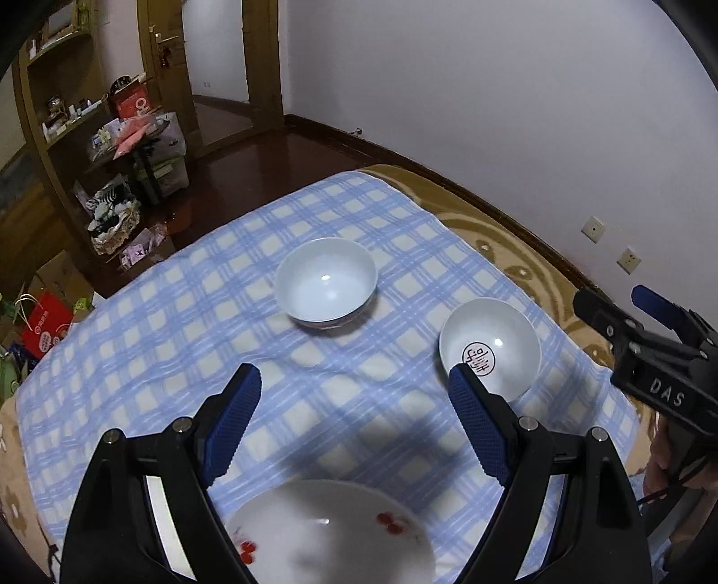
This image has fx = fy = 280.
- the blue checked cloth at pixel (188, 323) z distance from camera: 307 mm.
